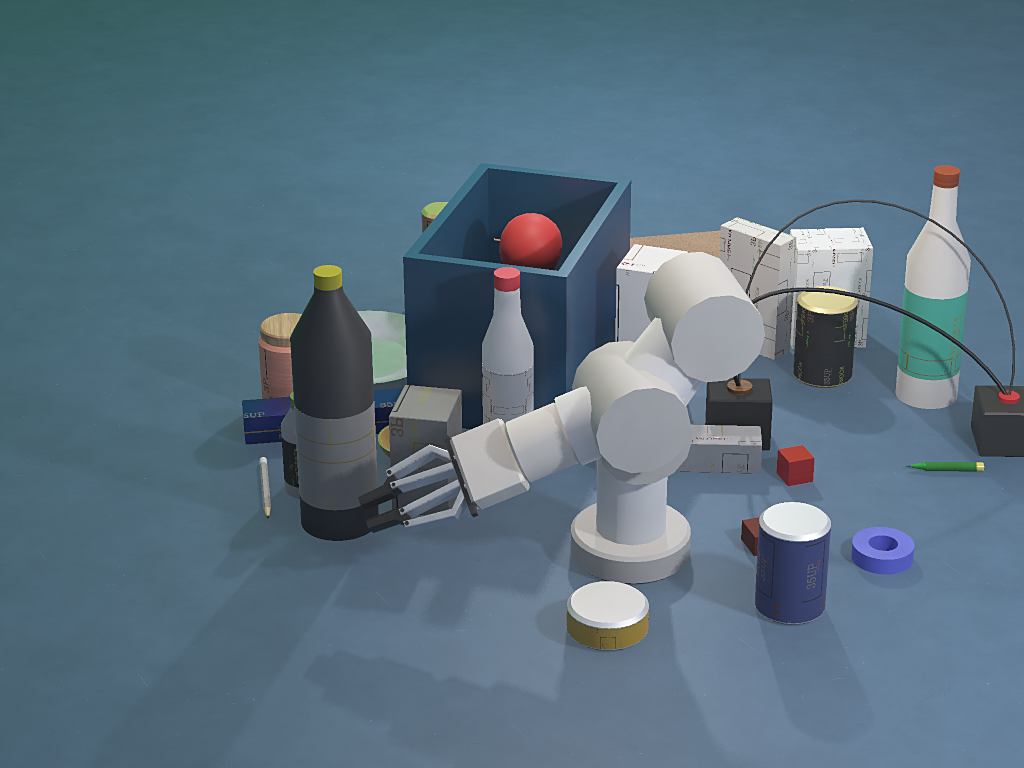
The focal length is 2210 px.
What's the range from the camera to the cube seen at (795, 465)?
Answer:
Around 255 centimeters.
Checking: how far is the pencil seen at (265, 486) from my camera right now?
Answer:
Around 255 centimeters.
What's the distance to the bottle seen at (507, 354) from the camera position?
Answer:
Around 255 centimeters.
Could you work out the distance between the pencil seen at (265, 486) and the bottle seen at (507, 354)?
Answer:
Around 32 centimeters.
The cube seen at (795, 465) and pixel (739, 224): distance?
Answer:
Around 40 centimeters.
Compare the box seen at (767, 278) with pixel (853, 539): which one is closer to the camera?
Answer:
Pixel (853, 539).
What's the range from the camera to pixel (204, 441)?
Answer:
Around 266 centimeters.
